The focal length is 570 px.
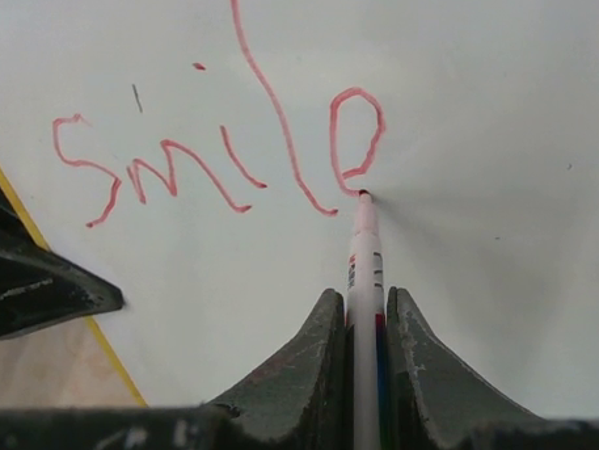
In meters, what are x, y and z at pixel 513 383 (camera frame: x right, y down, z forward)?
(0.088, 0.065, 0.223)

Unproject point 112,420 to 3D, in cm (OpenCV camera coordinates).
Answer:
(-1.1, 1.2, 3.6)

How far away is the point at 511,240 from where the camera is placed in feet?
0.599

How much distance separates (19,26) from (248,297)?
0.138m

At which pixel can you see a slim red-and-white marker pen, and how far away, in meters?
[363,249], 0.163 meters

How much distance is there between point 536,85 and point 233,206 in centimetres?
12.7

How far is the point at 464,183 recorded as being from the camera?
0.588ft

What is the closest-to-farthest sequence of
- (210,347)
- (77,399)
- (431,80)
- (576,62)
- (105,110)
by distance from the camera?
(576,62) → (431,80) → (105,110) → (210,347) → (77,399)

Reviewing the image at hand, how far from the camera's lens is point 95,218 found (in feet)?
0.907

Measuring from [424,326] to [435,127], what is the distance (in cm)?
8.0

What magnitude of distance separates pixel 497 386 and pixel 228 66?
164mm

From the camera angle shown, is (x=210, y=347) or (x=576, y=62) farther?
(x=210, y=347)

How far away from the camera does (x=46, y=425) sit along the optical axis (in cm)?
3.6

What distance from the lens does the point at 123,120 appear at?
23.3cm

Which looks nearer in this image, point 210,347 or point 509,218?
point 509,218

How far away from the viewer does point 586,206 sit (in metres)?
0.164

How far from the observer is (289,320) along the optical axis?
261mm

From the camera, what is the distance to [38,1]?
217 millimetres
